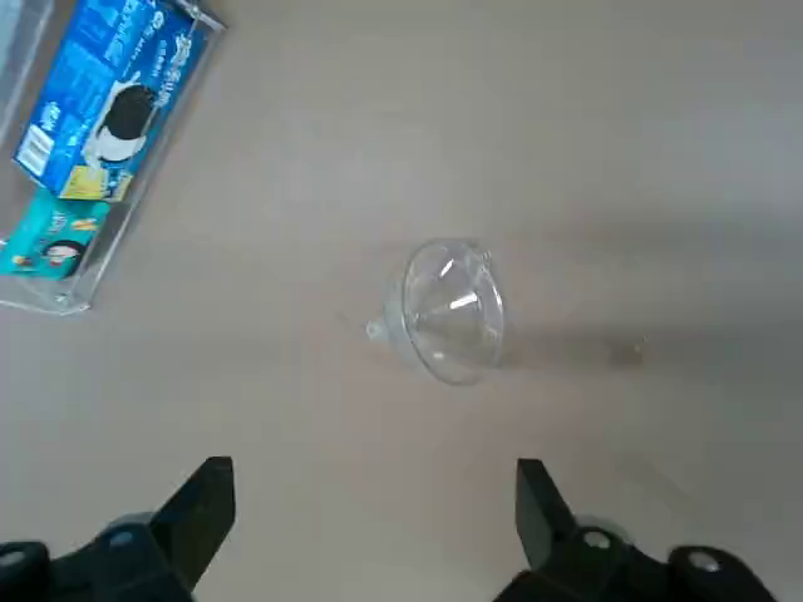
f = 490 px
What move do the gripper fingers need, in their own frame, to reach the funnel? Right: 37mm, up: 6mm, forward: 269mm
